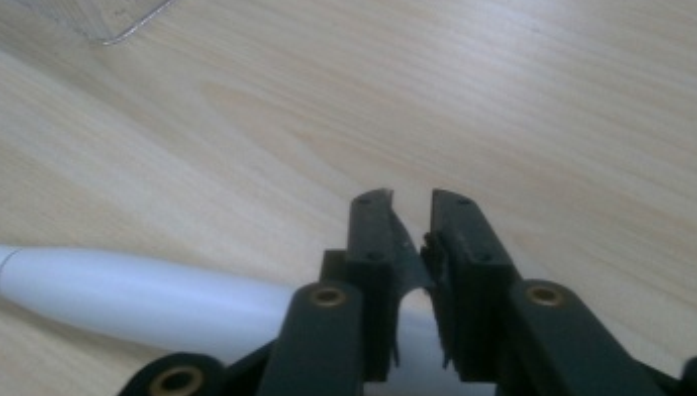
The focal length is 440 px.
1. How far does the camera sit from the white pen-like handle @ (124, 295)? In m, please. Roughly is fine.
0.13 meters
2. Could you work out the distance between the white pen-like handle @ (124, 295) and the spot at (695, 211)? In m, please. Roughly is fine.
0.21 meters
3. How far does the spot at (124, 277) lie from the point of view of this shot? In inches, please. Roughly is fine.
5 inches
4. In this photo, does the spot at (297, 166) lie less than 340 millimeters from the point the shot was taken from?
yes
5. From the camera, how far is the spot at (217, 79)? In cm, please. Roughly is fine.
20 centimeters
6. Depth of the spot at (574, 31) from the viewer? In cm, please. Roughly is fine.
22 centimeters
